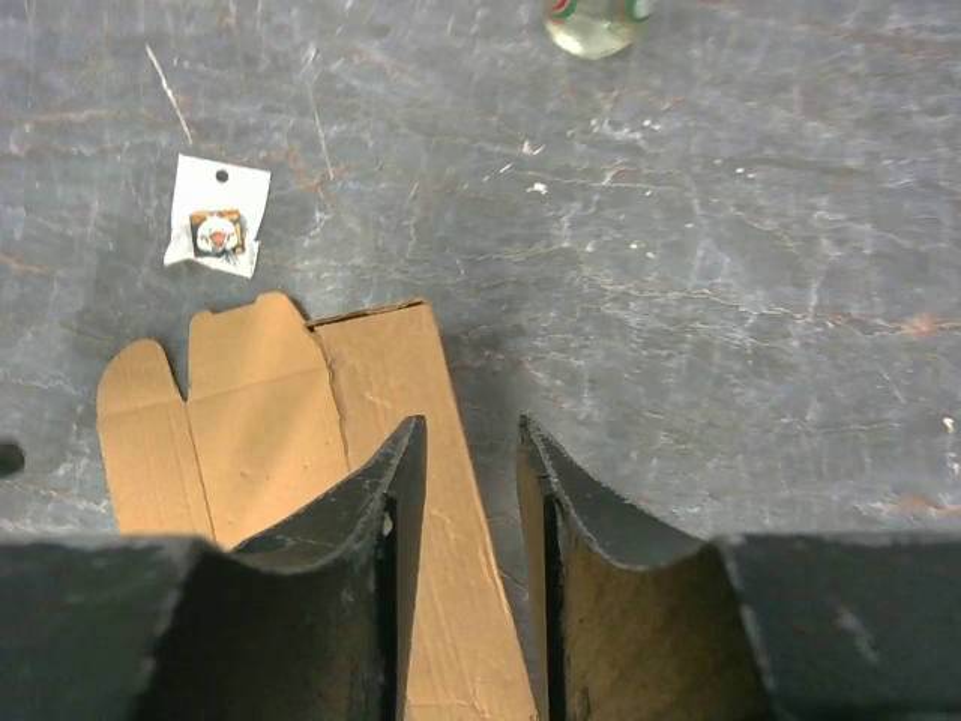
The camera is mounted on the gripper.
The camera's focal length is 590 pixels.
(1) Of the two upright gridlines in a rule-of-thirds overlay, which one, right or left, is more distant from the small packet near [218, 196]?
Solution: right
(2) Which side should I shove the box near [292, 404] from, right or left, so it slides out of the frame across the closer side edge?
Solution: right
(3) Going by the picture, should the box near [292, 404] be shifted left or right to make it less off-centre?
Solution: right
